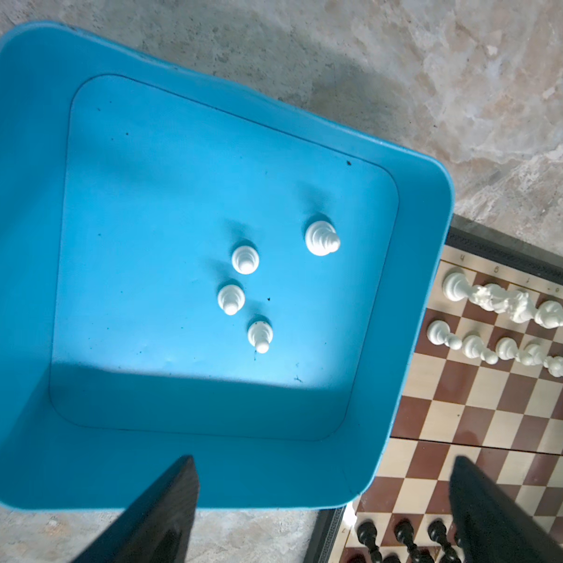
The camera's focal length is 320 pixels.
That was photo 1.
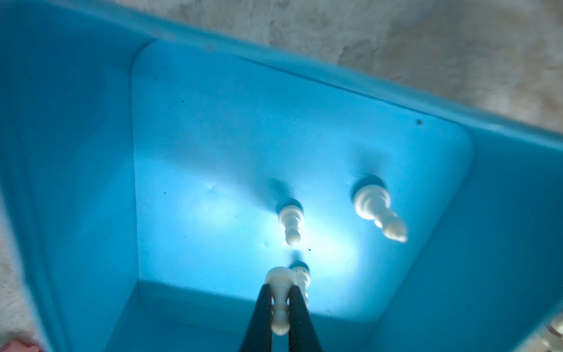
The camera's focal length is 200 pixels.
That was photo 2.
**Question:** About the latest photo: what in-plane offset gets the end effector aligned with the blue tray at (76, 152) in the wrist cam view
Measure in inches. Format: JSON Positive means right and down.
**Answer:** {"right_in": -2.9, "down_in": -2.5}

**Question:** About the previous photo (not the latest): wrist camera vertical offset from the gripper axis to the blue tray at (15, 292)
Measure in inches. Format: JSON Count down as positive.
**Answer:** {"down_in": -1.1}

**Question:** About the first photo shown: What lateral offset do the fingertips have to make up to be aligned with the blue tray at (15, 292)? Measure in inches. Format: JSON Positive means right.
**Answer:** {"right_in": -5.0}

